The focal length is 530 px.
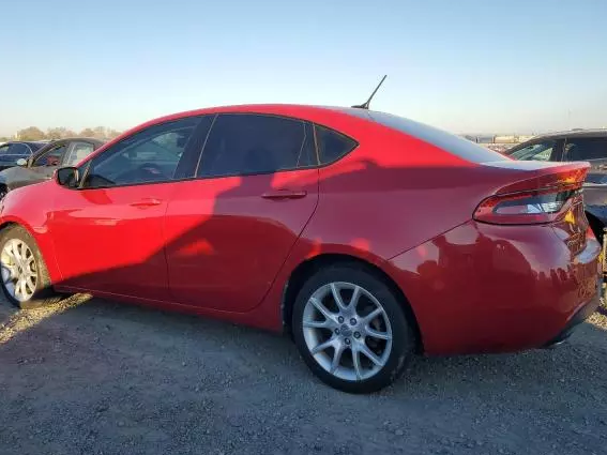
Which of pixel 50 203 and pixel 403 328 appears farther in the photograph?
pixel 50 203

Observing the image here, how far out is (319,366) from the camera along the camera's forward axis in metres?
3.08

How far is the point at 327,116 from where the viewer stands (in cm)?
324

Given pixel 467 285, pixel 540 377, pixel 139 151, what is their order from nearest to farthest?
pixel 467 285, pixel 540 377, pixel 139 151

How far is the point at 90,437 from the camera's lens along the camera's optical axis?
99.3 inches

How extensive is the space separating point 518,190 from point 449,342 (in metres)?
0.85

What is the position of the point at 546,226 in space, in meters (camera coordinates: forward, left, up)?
(2.65, -1.20, 0.00)

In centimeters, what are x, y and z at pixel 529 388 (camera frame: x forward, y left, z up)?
(312, -133, -94)

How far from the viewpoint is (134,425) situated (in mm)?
2640

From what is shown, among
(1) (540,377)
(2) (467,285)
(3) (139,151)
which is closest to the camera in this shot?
(2) (467,285)

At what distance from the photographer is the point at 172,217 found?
351 centimetres

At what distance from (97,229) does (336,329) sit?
1994mm

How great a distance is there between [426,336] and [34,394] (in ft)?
7.21

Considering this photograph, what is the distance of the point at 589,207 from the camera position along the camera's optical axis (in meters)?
4.93

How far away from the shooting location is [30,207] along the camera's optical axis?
4.31 m

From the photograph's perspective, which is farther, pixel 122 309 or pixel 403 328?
pixel 122 309

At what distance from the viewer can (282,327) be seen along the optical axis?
326cm

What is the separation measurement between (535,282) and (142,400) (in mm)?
2155

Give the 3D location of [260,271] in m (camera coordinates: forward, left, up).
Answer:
(3.21, 0.26, -0.27)

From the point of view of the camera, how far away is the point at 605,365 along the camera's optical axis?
3444 mm

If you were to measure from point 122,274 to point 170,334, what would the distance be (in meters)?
0.57

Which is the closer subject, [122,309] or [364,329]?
[364,329]

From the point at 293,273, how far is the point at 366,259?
19.9 inches
